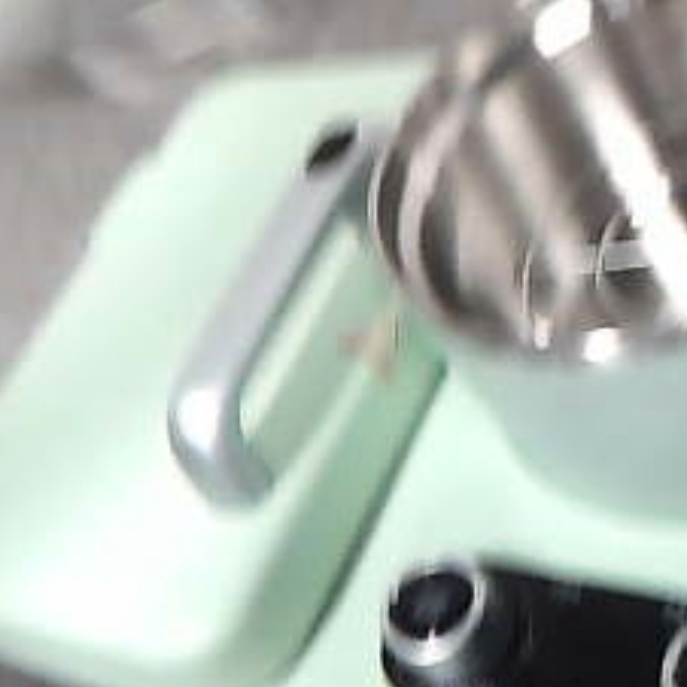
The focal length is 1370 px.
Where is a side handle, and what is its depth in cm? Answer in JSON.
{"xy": [214, 451], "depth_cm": 40.2}
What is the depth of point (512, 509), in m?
0.409
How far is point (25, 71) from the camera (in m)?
0.869
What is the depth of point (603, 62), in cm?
37.3
